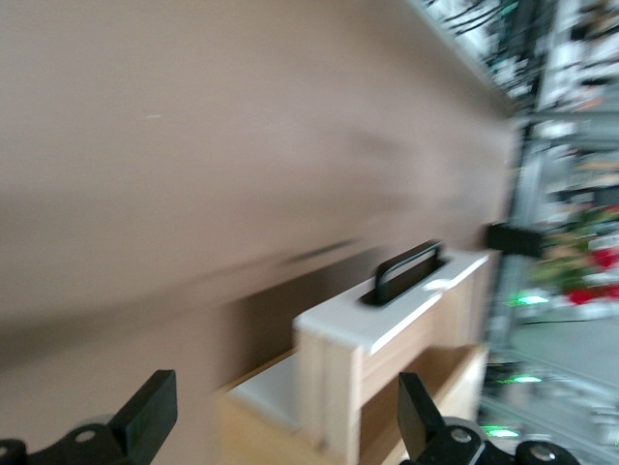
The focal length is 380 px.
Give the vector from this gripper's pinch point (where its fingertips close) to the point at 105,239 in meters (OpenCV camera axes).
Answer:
(-0.157, -0.060, 0.137)

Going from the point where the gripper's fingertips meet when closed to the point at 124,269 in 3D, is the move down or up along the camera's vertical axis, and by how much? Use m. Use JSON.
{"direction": "up", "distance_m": 0.034}

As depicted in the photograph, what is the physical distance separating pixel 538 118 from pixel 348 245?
113.6cm

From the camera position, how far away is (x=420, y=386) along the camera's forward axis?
13.5 cm

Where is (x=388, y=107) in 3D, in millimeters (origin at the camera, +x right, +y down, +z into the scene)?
(123, -210, 605)

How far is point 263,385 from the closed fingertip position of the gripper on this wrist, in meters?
0.313

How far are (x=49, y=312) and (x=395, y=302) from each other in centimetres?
29.8

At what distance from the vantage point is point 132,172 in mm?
308

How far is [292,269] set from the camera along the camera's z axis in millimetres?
494

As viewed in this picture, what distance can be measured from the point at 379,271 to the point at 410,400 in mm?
253

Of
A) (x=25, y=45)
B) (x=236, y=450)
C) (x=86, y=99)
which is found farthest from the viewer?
(x=236, y=450)

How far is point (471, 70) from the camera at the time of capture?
0.867 m

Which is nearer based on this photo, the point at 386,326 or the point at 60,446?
the point at 60,446

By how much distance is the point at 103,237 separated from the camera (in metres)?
0.299

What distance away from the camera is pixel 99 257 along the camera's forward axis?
300mm

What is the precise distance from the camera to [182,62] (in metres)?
0.323

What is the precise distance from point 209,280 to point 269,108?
0.196 metres

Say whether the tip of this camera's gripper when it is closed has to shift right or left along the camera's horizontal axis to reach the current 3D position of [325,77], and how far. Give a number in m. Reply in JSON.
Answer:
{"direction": "right", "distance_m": 0.027}

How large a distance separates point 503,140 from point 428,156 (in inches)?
23.53

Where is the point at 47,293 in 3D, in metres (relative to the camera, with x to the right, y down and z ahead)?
(-0.197, 0.042, 0.276)

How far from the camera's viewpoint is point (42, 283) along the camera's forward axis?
0.892 feet

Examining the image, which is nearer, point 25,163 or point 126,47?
point 25,163

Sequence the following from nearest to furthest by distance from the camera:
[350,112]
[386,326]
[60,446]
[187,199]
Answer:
1. [60,446]
2. [386,326]
3. [187,199]
4. [350,112]

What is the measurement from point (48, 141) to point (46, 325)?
13.6cm

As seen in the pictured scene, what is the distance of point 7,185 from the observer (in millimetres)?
246

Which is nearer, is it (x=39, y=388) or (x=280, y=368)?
(x=39, y=388)

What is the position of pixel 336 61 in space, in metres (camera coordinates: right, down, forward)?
(0.030, -0.227, 0.484)
